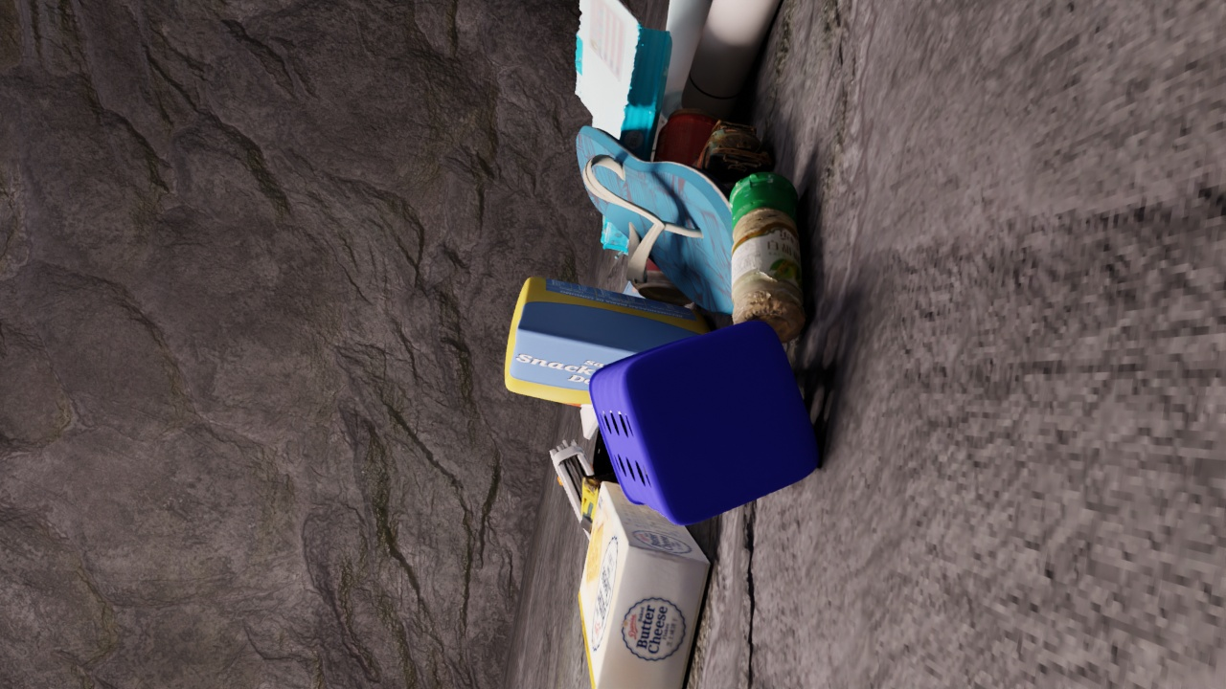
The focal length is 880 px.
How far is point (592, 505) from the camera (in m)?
0.774
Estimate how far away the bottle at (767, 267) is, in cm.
50.6
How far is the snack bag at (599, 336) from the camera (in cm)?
70.5
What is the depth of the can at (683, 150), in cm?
78.9
